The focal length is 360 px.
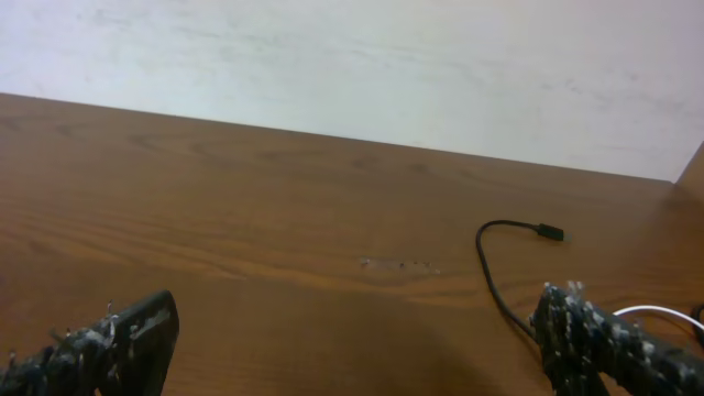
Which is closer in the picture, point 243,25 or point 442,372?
point 442,372

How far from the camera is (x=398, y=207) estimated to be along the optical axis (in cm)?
45.1

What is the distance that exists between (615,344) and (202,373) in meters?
0.251

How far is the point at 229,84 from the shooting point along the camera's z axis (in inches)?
22.67

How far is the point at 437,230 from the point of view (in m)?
0.419

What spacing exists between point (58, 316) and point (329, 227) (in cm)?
24.5

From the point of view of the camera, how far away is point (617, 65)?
53.7 centimetres

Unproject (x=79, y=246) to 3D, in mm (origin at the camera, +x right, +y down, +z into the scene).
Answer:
(-250, 47, 329)

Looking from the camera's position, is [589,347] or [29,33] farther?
[29,33]

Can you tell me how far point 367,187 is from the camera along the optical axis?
0.482 metres

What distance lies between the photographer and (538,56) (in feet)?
1.758

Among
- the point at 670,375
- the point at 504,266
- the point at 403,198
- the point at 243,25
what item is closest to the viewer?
the point at 670,375

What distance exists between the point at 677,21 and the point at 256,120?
642mm

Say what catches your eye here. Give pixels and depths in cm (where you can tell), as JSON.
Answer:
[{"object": "black cord", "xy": [488, 274]}, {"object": "pale wall", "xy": [331, 55], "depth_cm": 54.6}]

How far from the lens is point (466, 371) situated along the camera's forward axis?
26.9 centimetres

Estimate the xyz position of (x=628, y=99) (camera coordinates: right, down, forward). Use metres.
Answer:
(0.445, -0.154, 0.562)

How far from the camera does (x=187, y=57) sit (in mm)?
558

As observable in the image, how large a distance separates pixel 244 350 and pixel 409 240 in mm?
208
